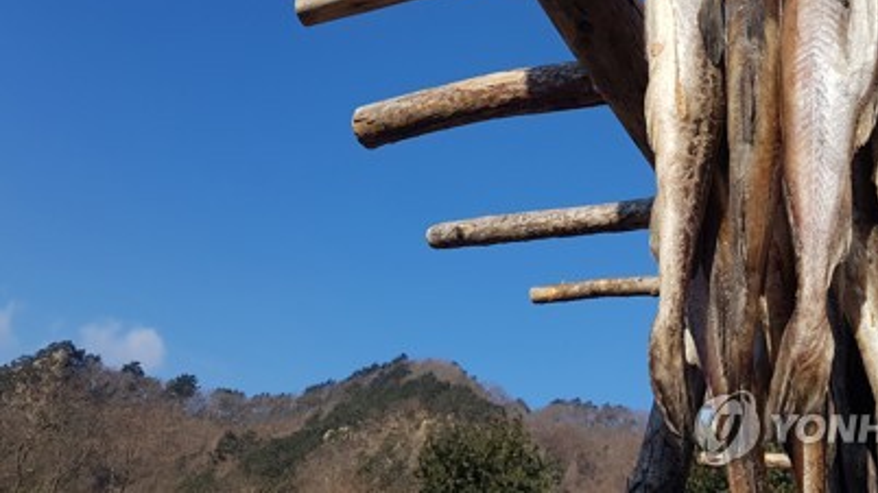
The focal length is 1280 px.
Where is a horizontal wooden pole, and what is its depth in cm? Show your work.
Pixel: (475, 103)
Edges: (352, 127), (590, 79)
Size in the image = √((590 - 352)² + (127 - 79)²) = 243 px
Real size ≈ 33.6 cm
Distance from the camera = focal length · real size / size in the image = 1280 · 33.6 / 243 = 177.0 cm
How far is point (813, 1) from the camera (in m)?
1.052
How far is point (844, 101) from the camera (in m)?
0.993
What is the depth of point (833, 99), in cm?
99.2
